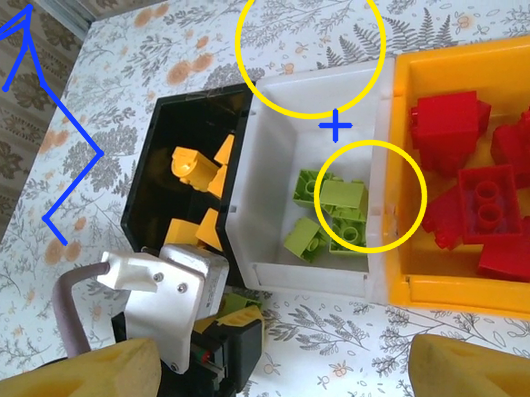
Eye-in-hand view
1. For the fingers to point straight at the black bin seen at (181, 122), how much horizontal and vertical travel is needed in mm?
Left: 105 mm / up: 2 mm.
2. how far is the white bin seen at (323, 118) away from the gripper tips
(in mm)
Around 280 mm.
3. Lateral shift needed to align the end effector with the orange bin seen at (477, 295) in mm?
Right: 127 mm.
